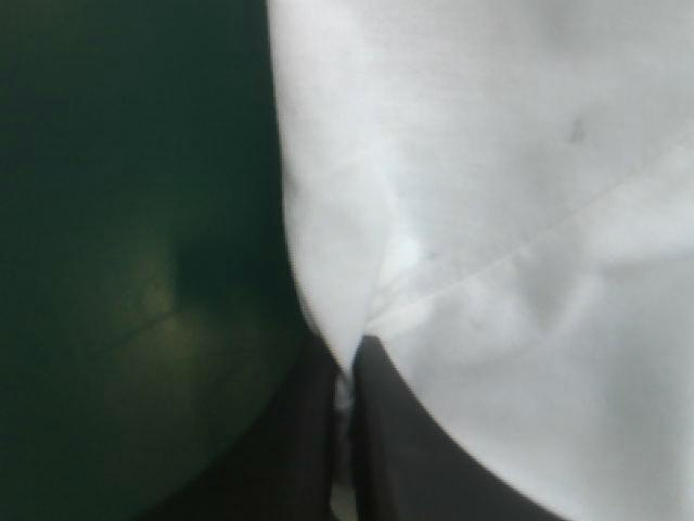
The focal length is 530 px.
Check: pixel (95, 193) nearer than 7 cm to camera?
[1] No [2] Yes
1
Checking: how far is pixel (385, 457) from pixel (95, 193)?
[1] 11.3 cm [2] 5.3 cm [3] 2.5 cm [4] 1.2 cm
1
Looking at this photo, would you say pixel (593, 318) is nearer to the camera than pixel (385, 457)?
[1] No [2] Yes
1
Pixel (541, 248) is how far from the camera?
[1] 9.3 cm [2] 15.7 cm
2
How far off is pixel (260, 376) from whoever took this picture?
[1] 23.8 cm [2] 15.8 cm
2
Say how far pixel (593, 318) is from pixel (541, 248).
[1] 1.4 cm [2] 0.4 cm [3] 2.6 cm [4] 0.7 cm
3
